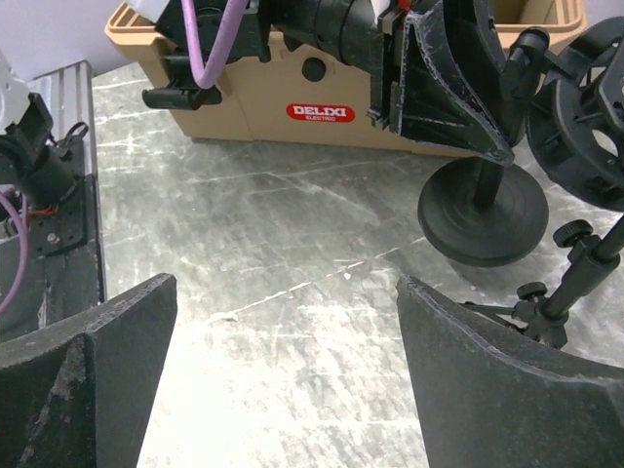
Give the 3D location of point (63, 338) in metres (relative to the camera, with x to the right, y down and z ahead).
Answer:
(-0.052, 0.022, 0.087)

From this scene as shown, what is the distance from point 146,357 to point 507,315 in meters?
0.350

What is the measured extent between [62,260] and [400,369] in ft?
1.331

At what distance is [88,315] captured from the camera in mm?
102

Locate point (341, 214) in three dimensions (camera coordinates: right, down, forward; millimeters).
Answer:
(33, -21, 479)

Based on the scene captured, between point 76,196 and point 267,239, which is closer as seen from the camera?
point 267,239

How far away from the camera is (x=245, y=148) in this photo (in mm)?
554

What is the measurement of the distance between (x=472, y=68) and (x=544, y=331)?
0.201m

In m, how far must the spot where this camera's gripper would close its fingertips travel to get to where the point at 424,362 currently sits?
0.054

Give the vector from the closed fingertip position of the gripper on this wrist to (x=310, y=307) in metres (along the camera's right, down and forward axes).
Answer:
(0.008, 0.056, 0.276)

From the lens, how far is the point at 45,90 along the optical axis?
692 millimetres

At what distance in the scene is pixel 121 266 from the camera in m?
0.486

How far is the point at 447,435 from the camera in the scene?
0.100m

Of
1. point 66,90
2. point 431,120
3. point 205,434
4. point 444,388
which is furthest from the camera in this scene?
point 66,90

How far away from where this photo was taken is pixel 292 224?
18.91 inches

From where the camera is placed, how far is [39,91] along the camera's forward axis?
27.02 inches

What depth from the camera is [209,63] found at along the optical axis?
1.013ft

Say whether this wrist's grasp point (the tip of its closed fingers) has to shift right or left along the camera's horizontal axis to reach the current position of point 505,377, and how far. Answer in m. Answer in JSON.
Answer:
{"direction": "right", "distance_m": 0.042}

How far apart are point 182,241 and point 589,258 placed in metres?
0.395

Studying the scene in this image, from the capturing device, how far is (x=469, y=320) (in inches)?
3.97

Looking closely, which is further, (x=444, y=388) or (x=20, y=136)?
(x=20, y=136)

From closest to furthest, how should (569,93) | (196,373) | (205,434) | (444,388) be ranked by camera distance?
(444,388) < (569,93) < (205,434) < (196,373)

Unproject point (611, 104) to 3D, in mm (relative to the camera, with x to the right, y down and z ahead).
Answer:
(143, -61, 203)

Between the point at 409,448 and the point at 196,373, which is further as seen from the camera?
the point at 196,373

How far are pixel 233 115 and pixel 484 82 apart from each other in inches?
12.35

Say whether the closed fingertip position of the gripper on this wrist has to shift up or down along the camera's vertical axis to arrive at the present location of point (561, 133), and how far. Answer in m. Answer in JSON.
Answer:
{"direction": "up", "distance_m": 0.070}

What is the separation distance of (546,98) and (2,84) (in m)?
0.469
